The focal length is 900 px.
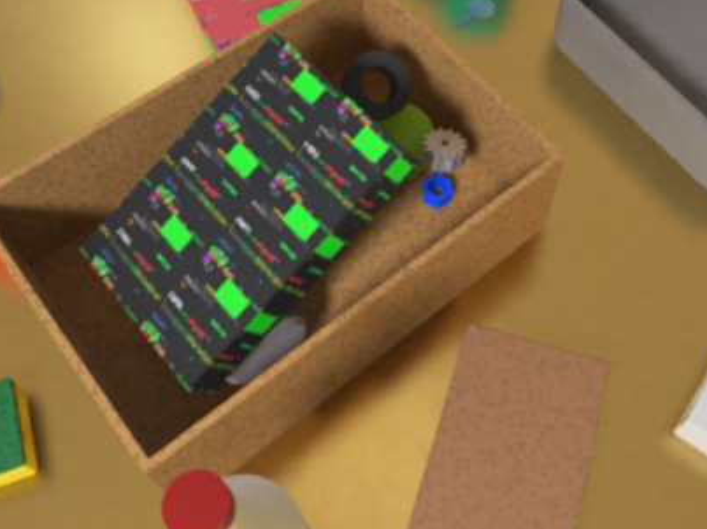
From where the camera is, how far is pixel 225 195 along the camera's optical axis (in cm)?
68.1

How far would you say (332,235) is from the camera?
0.643m

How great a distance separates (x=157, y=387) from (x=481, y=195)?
323mm

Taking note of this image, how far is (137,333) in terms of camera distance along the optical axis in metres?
0.781

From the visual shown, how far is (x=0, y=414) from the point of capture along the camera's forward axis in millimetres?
729

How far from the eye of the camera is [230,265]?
0.666 m

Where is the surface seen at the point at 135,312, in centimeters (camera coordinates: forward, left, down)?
(69.2, 15.9, 3.4)

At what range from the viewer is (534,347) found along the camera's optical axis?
71.4 cm

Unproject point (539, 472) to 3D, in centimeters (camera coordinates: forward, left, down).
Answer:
(67.3, -13.7, 15.2)

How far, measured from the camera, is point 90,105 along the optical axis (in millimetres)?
887

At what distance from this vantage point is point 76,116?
2.895ft

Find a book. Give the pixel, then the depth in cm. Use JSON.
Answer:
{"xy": [244, 214], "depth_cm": 67.0}
